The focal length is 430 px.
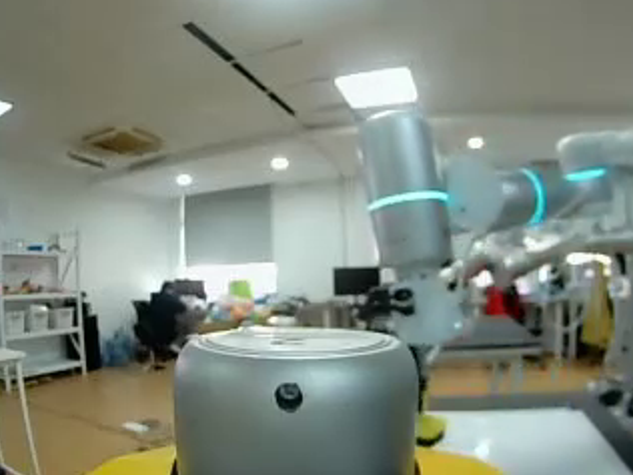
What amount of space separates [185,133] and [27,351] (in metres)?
3.076

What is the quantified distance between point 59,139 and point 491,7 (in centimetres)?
408.4

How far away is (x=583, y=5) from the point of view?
201.2cm

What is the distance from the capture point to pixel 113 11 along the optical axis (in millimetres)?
2053

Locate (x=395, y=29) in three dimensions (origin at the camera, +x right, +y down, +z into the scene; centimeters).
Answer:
(53.2, -140.1, 257.1)

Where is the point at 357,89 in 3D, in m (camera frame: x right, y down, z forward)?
(0.348, -1.252, 3.420)

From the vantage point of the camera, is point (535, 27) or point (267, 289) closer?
point (535, 27)

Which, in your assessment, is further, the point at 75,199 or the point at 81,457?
the point at 75,199

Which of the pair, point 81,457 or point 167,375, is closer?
point 81,457

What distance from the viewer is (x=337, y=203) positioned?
5677mm

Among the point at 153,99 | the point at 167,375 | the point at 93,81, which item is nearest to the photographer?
the point at 93,81

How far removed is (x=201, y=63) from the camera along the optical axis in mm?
2846

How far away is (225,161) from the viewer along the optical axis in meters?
4.900

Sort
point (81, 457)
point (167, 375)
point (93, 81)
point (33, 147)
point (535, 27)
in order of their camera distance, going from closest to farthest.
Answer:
point (81, 457) < point (535, 27) < point (93, 81) < point (33, 147) < point (167, 375)

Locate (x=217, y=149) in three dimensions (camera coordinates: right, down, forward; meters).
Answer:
(-1.102, -0.999, 4.610)

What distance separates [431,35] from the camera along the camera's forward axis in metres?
2.626

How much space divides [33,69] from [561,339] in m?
5.673

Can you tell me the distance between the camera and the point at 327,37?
266.6 cm

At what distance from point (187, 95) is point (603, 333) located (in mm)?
4504

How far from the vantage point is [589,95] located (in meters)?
3.252

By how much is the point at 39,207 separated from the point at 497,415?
5.267 m

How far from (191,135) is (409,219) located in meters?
4.215

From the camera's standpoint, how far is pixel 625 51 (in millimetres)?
2397
